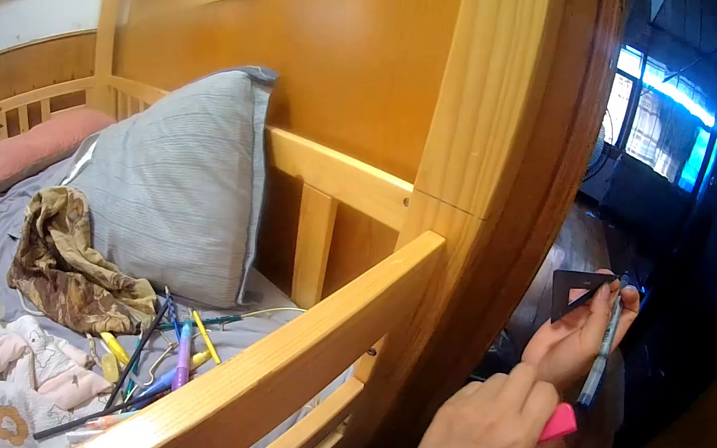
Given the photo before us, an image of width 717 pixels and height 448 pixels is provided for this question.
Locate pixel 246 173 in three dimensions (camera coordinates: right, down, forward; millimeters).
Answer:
(-172, -78, 465)

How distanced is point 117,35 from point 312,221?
71.35 inches

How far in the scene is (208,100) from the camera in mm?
442

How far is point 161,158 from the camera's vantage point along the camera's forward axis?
44.4 centimetres

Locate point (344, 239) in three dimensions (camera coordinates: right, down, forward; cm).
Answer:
(-2.2, 2.5, 50.3)

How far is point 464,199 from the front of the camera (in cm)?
24.8

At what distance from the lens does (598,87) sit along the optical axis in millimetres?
239

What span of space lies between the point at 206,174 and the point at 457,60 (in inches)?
14.91

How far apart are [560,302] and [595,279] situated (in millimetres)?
40

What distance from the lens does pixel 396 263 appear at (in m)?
0.220

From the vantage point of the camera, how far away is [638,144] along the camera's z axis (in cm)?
231.7

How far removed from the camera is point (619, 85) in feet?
9.833

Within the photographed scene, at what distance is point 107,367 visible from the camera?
29.8 cm

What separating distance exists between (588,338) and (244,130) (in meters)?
0.502

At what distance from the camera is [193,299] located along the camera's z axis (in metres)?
0.450

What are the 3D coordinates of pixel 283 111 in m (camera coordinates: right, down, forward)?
(-0.136, -0.209, 0.554)

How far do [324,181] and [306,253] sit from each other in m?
0.130
